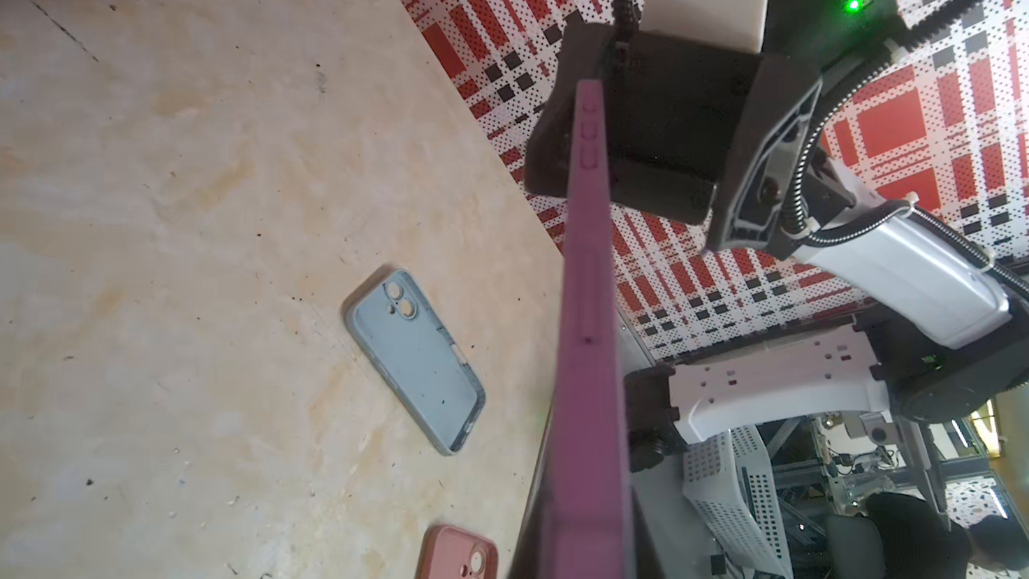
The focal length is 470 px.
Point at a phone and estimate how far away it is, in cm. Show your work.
Location: (395, 327)
Endpoints: (368, 287), (470, 431)
Apparent size = √((470 - 368)² + (431 - 287)²) = 176 px
True size ≈ 15.2 cm
Depth = focal length · true size / apparent size = 470 · 15.2 / 176 = 40.6 cm
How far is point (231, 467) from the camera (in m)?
0.267
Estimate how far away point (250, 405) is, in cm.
28.6
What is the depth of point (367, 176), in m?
0.427
